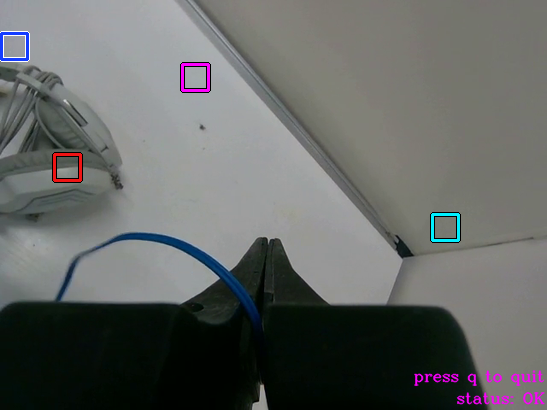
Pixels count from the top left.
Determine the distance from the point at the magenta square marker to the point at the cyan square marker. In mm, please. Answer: The straight-line distance between the point at the magenta square marker and the point at the cyan square marker is 579mm.
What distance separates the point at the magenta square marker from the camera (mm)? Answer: The point at the magenta square marker appears at a camera distance of 583mm.
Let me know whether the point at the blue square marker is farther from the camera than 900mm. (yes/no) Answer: No.
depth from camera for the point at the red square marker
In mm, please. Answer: In camera coordinates, the point at the red square marker has a depth of 344mm.
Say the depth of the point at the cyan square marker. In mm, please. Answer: The range from the camera to the point at the cyan square marker is 703mm.
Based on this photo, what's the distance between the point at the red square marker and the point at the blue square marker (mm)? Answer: The straight-line distance between the point at the red square marker and the point at the blue square marker is 231mm.
